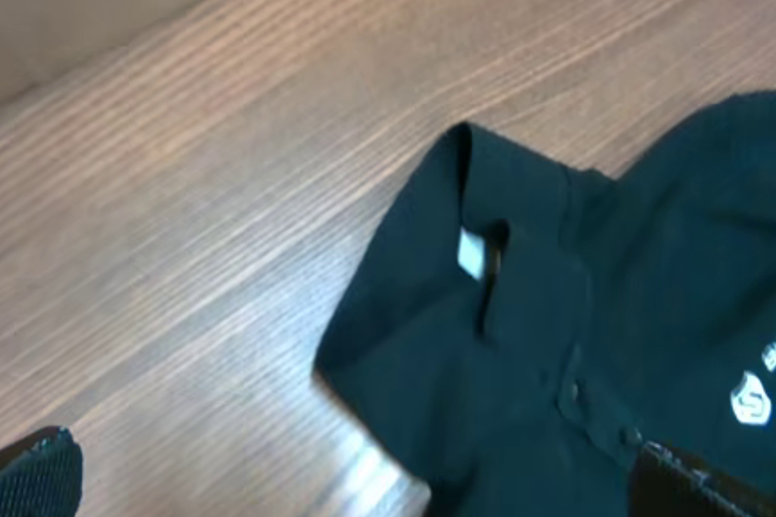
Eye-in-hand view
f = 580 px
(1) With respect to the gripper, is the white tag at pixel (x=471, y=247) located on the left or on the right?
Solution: right
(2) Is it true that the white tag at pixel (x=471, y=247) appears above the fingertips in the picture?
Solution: Yes
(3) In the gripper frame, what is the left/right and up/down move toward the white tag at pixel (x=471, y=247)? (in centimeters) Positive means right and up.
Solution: [5.7, -5.4]
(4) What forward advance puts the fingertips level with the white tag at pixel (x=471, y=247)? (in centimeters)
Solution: 19.7
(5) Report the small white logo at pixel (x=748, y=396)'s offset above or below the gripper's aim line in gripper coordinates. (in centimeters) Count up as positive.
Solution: -11.8
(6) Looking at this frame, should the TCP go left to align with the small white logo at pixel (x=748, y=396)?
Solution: No
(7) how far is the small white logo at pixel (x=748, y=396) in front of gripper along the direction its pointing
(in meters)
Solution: 0.158
